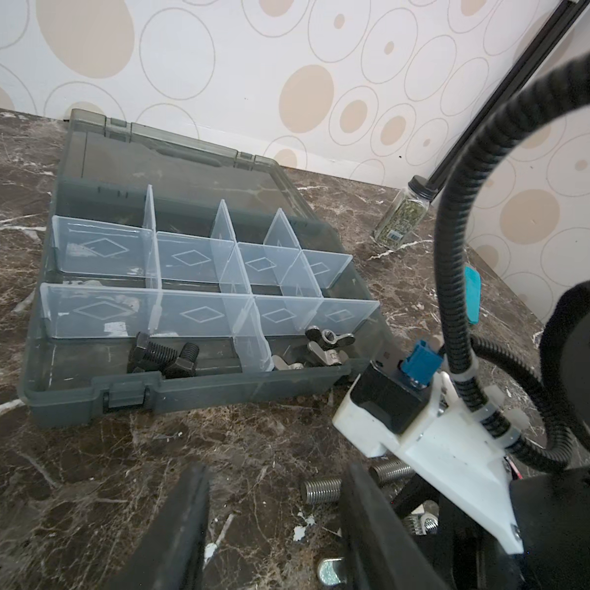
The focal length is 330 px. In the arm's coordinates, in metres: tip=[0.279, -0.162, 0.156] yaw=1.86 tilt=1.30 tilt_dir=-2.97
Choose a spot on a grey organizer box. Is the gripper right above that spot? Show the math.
Grey organizer box: pixel (90, 403)
Going straight down, the gripper lands at: (168, 576)
Gap right in the image ≈ -0.068 m
Gap up in the image ≈ 0.066 m
Image right, in the arm's axes = (cos(yaw), sin(yaw)) = (cos(1.86), sin(1.86)) = (-0.285, 0.958)
Image up, in the arm's axes = (-sin(yaw), cos(yaw)) = (-0.958, -0.285)
Move = gap right × image right + gap up × image up = -0.068 × (-0.285, 0.958) + 0.066 × (-0.958, -0.285) = (-0.044, -0.084) m
Goal = tip + move = (0.279, -0.162) + (-0.044, -0.084) = (0.235, -0.246) m
Distance to move = √((-0.044)² + (-0.084)²) = 0.095 m
Lined up (within 0.02 m)? 0.095 ≥ 0.02, so no
